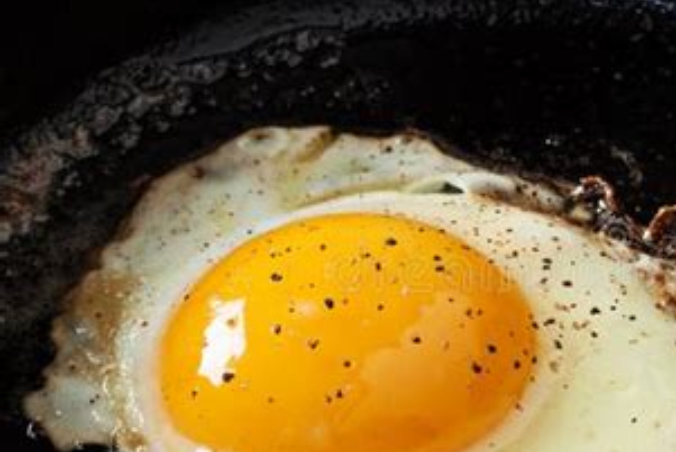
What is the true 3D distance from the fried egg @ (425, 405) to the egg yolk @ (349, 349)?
0.5 inches
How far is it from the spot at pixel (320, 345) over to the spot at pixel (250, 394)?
0.4 inches
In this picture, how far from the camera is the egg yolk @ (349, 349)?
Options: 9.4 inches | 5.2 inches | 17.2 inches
17.2 inches
